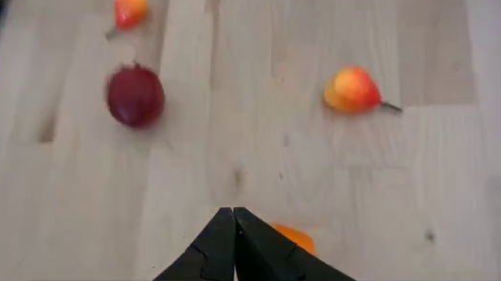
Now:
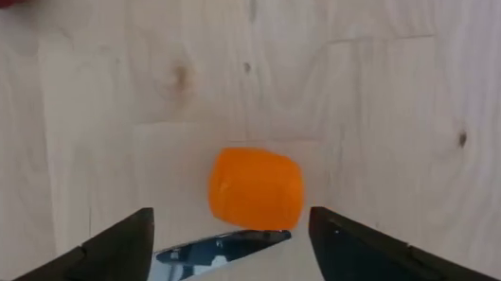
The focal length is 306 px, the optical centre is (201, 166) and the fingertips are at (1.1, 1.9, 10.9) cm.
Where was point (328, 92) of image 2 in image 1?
[334, 196]
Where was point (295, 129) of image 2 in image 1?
[311, 217]
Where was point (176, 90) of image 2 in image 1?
[233, 185]
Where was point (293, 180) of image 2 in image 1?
[308, 244]
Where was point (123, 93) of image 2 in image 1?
[198, 183]
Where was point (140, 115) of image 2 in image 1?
[207, 198]
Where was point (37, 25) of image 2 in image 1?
[152, 140]
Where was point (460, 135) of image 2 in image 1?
[427, 234]
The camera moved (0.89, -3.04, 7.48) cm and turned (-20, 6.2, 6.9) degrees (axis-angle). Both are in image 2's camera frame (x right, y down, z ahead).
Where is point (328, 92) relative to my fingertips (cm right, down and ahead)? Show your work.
In image 1: (334, 196)
Lens distortion: small
Without the rotation = (334, 196) rotated by (20, -6.2, -6.9) degrees = (296, 74)
Shift in x = 296 − 328 = -32 px
Pixels from centre = 296 − 201 = 95 px
Depth = (focal length × move right − pixels from centre × move ahead) / shift = (306 × 0.89 − 95 × 7.48) / (-32) = (272.34 − 710.6) / (-32) = -438.26 / (-32) = 13.7 cm
Right of the camera = (x − centre x) × depth / focal length = (328 − 201) × 13.7 / 306 = 5.7 cm
Down from the camera = (y − centre y) × depth / focal length = (92 − 166) × 13.7 / 306 = -3.3 cm
From the fingertips = (right, down, depth) − fingertips = (5.7, -3.3, 13.7) − (1.1, 1.9, 10.9) = (4.6, -5.2, 2.8) cm
Between the fingers? no
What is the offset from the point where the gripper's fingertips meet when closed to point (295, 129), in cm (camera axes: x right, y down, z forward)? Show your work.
In image 1: (311, 217)
Lens distortion: small
Without the rotation = (311, 217) rotated by (20, -6.2, -6.9) degrees = (274, 98)
Shift in y = 98 − 129 = -31 px
Pixels from centre = 98 − 166 = -68 px
Depth = (focal length × move down − pixels from centre × move ahead) / shift = (306 × (-3.04) − (-68) × 7.48) / (-31) = (-930.24 − (-508.64)) / (-31) = -421.6 / (-31) = 13.6 cm
Right of the camera = (x − centre x) × depth / focal length = (295 − 201) × 13.6 / 306 = 4.2 cm
Down from the camera = (y − centre y) × depth / focal length = (129 − 166) × 13.6 / 306 = -1.6 cm
From the fingertips = (right, down, depth) − fingertips = (4.2, -1.6, 13.6) − (1.1, 1.9, 10.9) = (3.1, -3.5, 2.7) cm
Between the fingers? no
